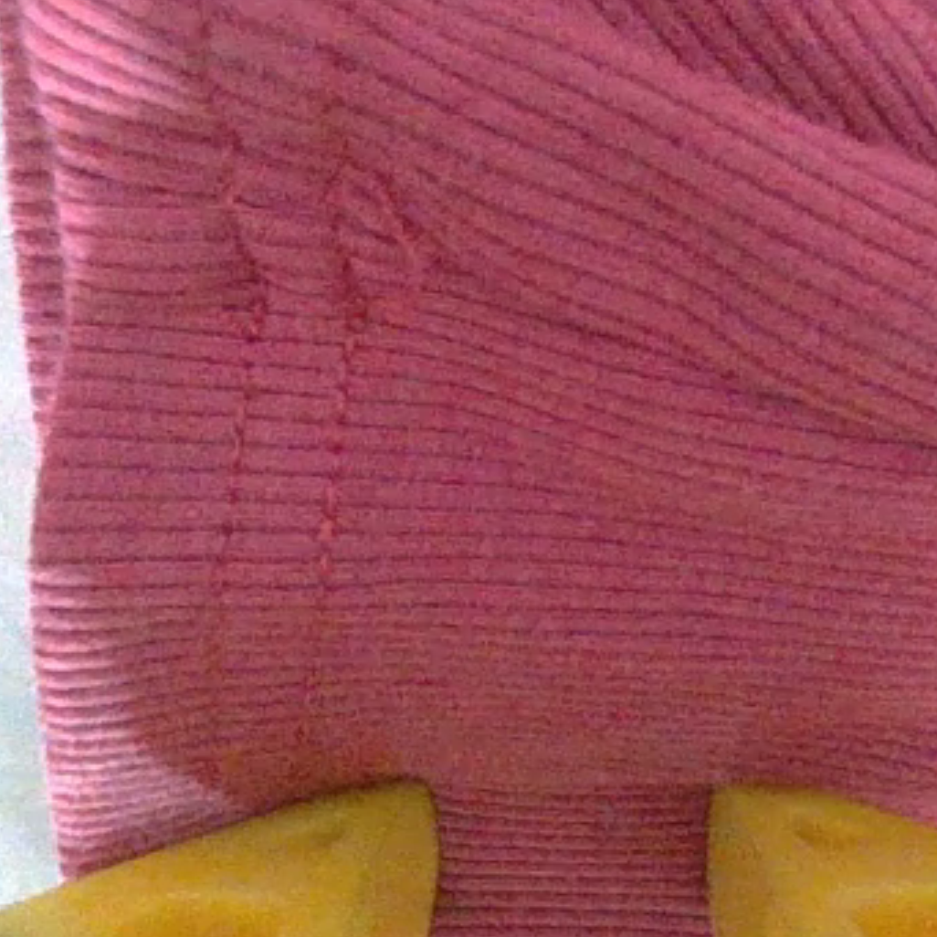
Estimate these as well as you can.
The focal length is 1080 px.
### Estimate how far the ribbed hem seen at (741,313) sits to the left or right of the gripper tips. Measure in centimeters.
1.1 cm to the right

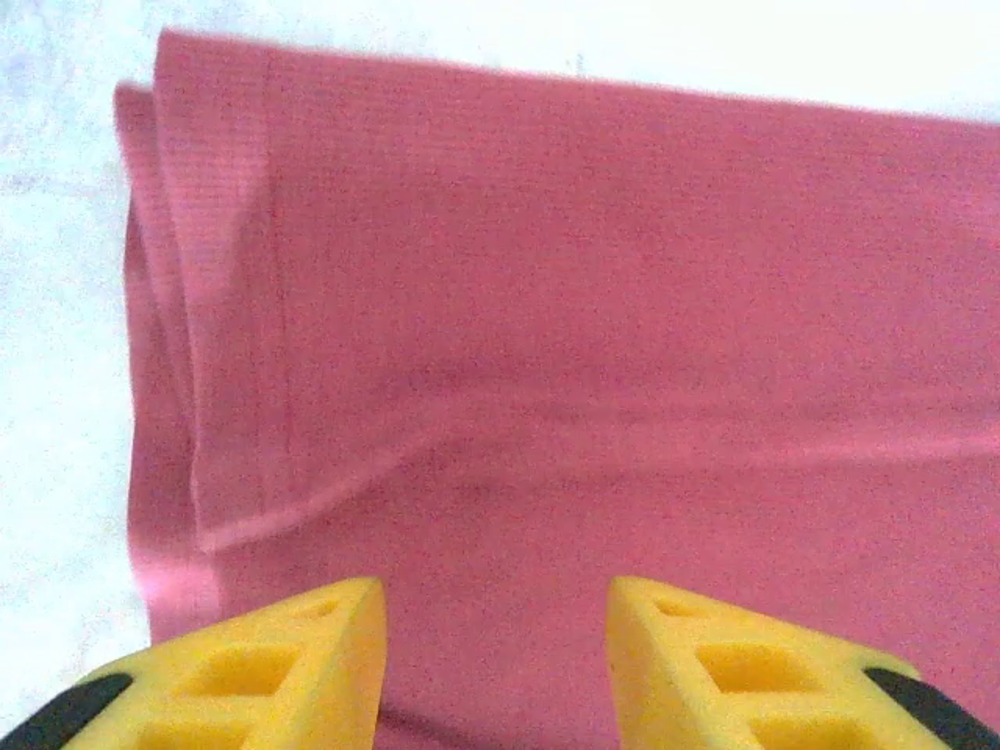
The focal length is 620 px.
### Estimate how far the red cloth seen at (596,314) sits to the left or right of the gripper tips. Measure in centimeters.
2.1 cm to the right

